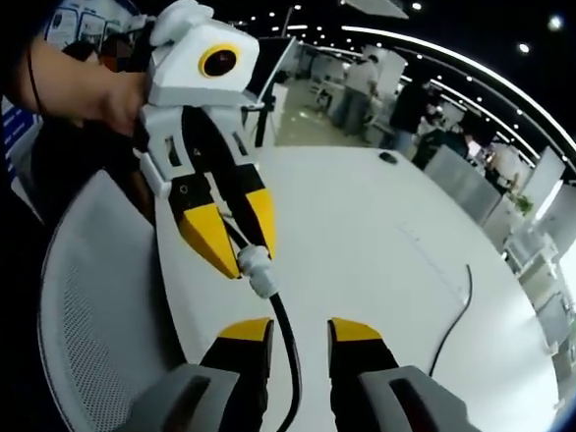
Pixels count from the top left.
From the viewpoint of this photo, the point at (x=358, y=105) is 301 centimeters away.
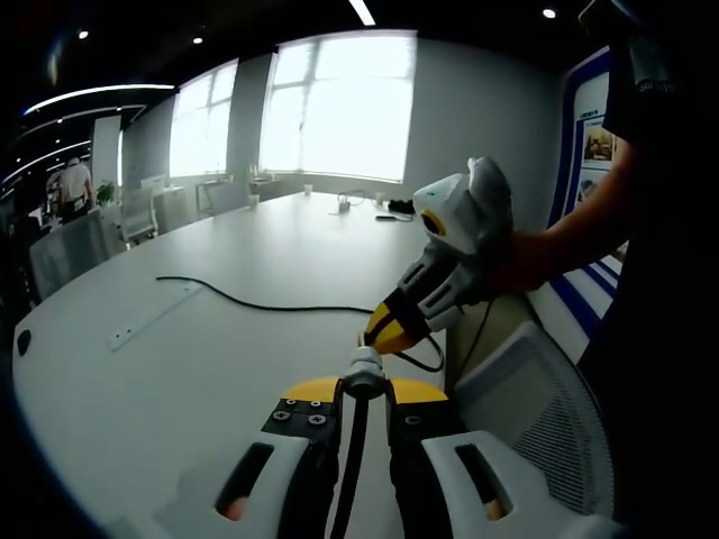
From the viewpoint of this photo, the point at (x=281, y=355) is 36 centimeters away.
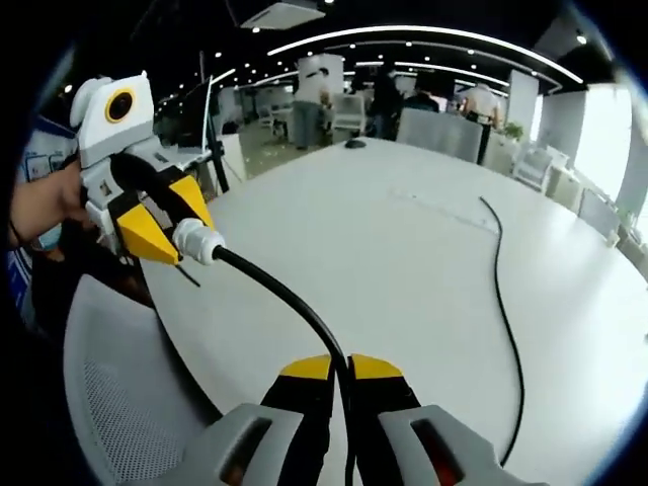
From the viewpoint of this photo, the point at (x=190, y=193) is 12 centimeters away.
